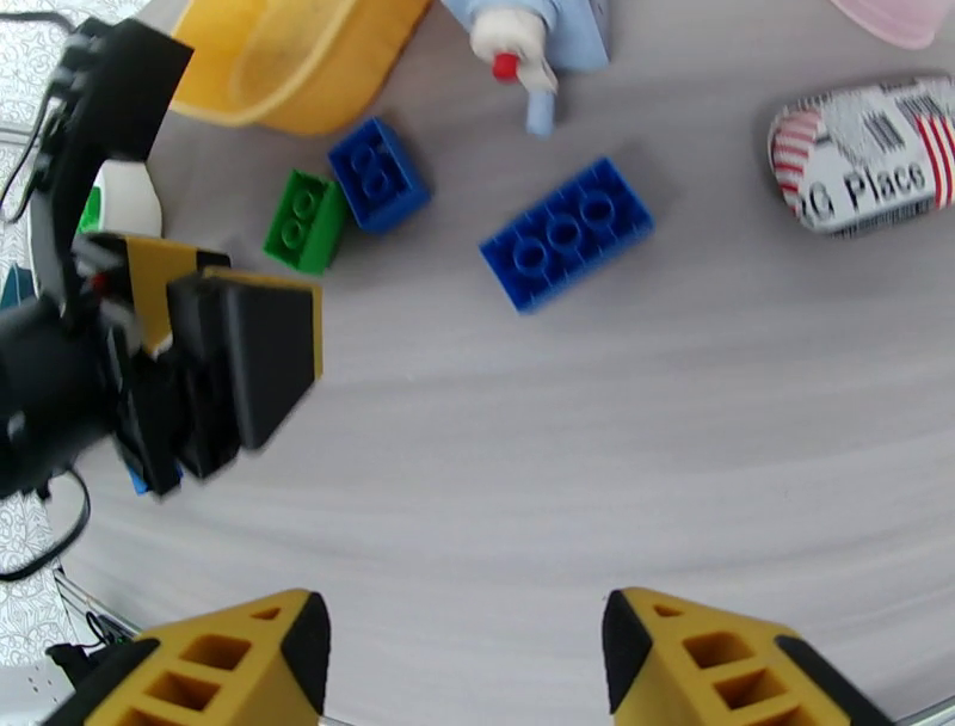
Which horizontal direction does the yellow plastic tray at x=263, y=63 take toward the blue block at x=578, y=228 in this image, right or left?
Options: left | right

right

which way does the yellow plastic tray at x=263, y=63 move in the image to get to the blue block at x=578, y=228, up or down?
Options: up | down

down

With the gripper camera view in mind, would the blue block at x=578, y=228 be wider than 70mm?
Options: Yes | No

No

